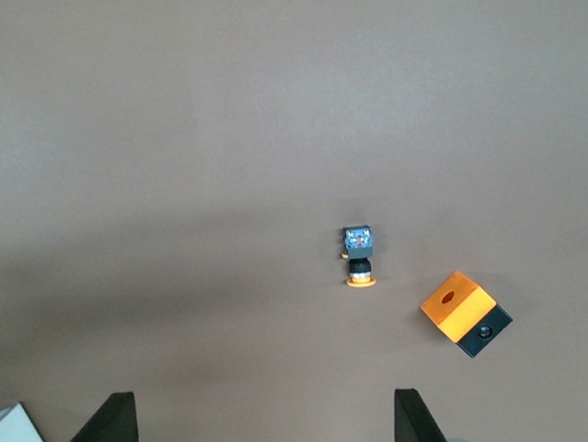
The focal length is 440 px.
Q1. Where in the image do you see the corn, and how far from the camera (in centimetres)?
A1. Not in view.

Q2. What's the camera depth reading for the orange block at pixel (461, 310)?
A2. 52.8 centimeters.

